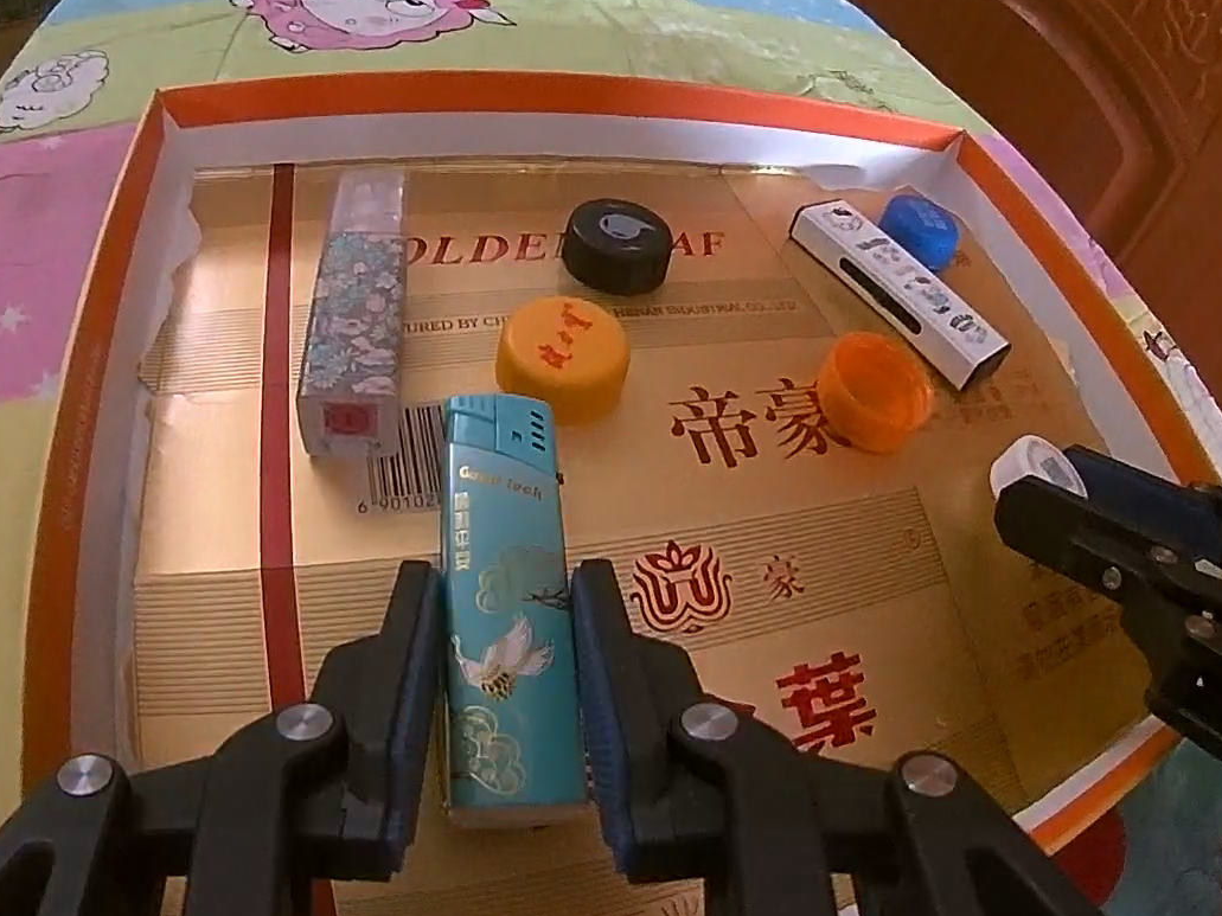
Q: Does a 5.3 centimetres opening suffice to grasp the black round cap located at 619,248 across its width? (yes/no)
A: yes
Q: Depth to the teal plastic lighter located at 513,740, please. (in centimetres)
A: Around 10.4 centimetres.
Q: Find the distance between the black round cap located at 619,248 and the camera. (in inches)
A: About 7.3 inches from the camera.
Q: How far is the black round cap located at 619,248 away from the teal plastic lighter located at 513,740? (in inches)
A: Looks like 4.9 inches.
